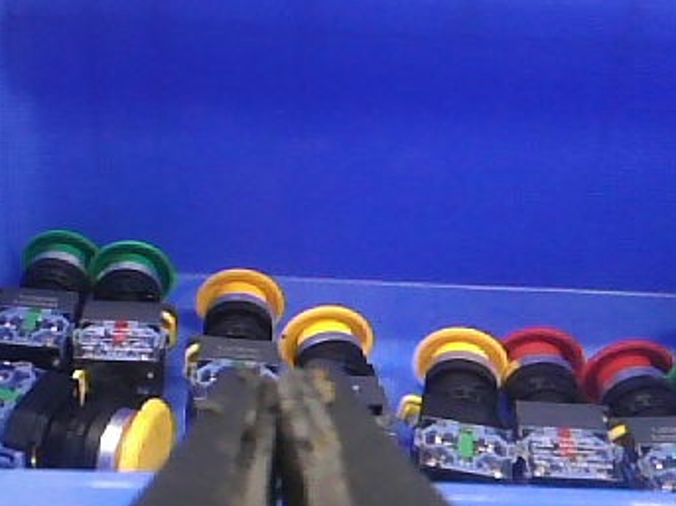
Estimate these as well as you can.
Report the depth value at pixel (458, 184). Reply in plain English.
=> From the viewpoint of this photo, pixel (458, 184) is 46.0 cm away.
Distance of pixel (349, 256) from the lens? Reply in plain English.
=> In camera coordinates, pixel (349, 256) has a depth of 47.5 cm.
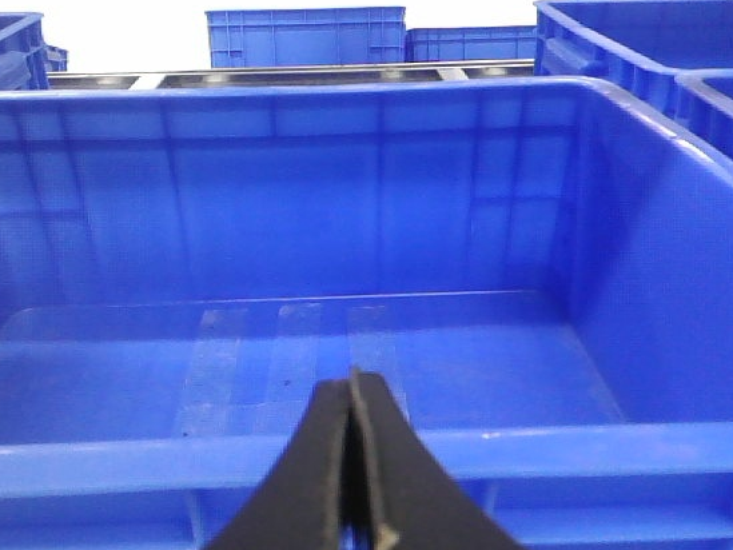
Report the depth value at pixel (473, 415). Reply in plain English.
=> From the viewpoint of this photo, pixel (473, 415) is 36.9 cm away.
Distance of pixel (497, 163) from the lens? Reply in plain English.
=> In camera coordinates, pixel (497, 163) has a depth of 42.1 cm.
